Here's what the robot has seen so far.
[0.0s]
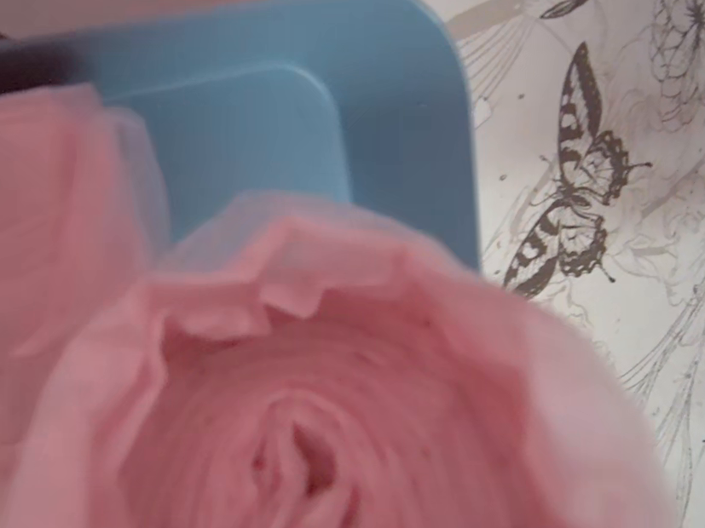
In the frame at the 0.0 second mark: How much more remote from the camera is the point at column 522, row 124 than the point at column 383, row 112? About 5.5 cm
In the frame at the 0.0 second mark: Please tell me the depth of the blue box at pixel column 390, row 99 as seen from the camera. About 14.5 cm
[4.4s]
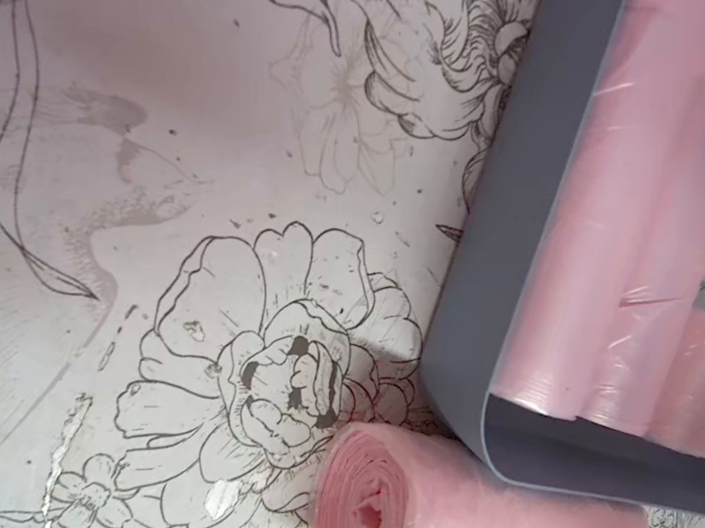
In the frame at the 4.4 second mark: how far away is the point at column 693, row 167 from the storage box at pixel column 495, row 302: About 8.1 cm
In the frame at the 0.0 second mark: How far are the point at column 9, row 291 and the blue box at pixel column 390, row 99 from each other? About 9.7 cm
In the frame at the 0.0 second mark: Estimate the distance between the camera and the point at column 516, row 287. About 21.3 cm
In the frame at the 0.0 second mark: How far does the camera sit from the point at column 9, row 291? About 7.7 cm
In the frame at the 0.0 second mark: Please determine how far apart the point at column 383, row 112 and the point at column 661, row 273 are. About 18.2 cm
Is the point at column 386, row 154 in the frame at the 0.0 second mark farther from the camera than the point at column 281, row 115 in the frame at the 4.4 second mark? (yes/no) No
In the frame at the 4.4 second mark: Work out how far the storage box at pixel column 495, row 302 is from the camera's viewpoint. About 18.7 cm
